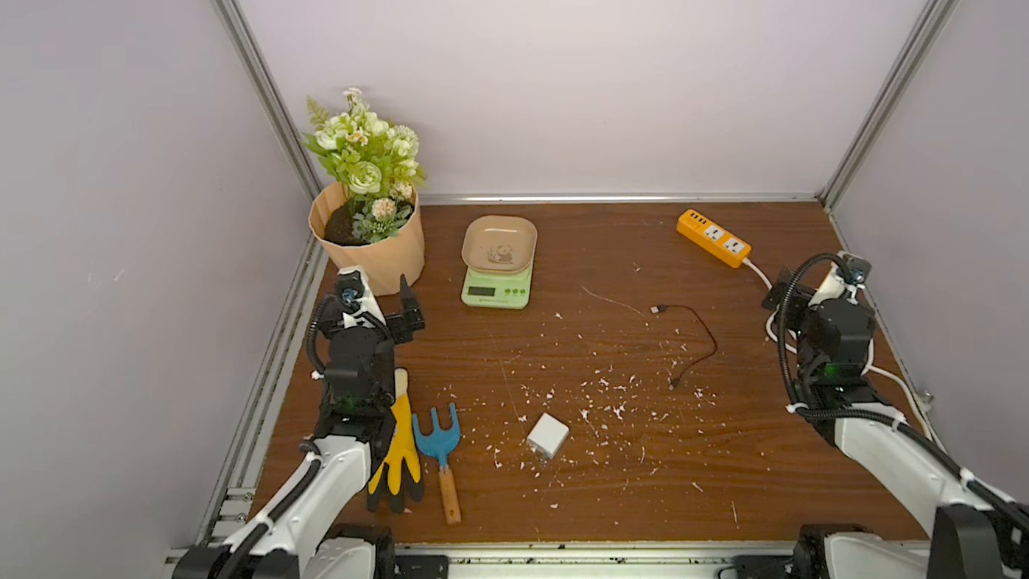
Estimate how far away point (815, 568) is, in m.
0.67
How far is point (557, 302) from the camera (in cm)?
105.6
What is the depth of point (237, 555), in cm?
42.8
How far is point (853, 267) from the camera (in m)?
0.71
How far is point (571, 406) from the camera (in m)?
0.92
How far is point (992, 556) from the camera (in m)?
0.41
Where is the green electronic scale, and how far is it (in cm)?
(482, 289), 106.3 cm
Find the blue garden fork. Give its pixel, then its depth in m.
(437, 440), 0.872 m
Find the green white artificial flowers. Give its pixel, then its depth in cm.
(377, 171), 91.4 cm
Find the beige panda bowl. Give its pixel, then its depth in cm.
(492, 244), 110.3 cm
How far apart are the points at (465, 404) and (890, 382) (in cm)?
74.0
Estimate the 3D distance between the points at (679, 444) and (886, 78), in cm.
78.5
